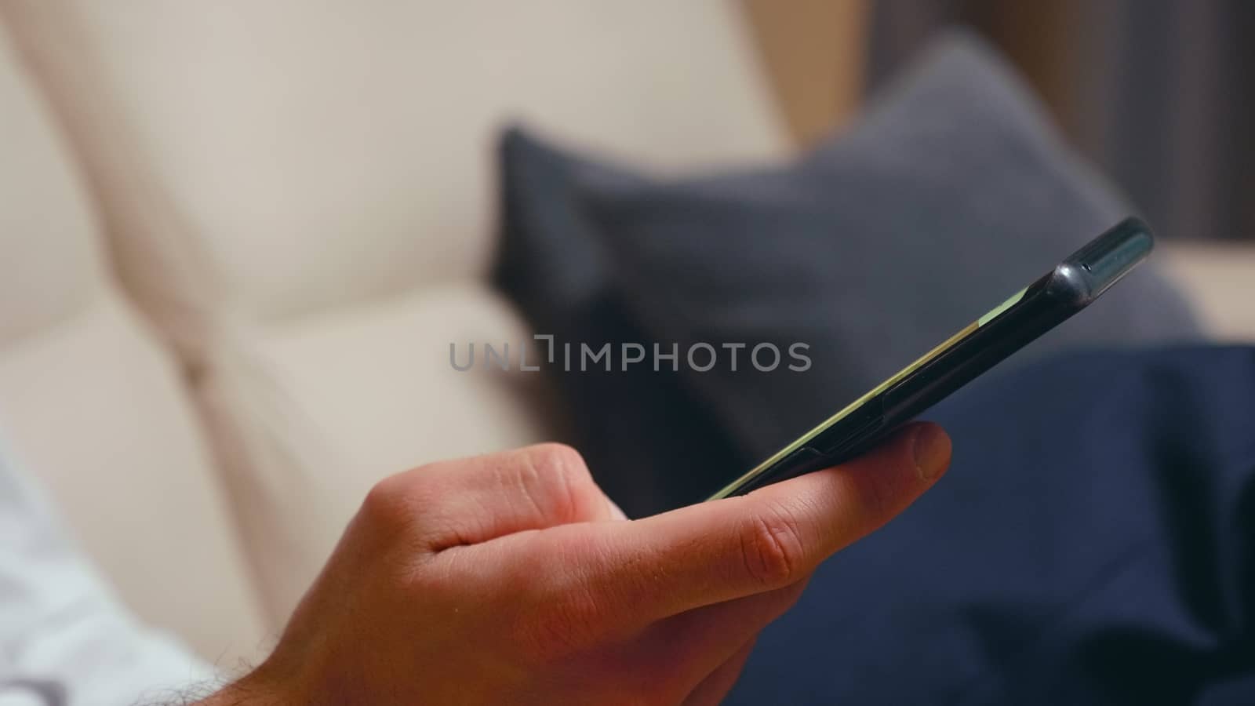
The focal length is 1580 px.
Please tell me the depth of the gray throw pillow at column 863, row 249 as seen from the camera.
98.5 centimetres
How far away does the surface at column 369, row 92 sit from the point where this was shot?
95.5 centimetres
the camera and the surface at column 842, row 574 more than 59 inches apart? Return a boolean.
false
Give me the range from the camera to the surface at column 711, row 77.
126.8 centimetres
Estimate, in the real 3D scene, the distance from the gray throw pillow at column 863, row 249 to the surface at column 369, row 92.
31.9 centimetres
